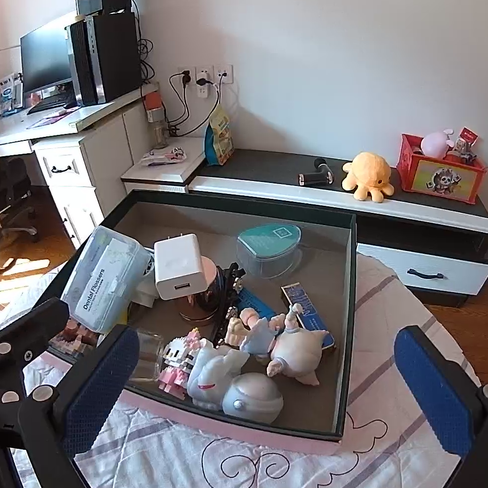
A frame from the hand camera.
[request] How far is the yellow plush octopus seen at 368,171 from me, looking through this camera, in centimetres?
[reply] 97.9 centimeters
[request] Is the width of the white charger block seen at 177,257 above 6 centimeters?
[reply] No
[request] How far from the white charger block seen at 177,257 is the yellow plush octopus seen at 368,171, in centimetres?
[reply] 88.6 centimeters
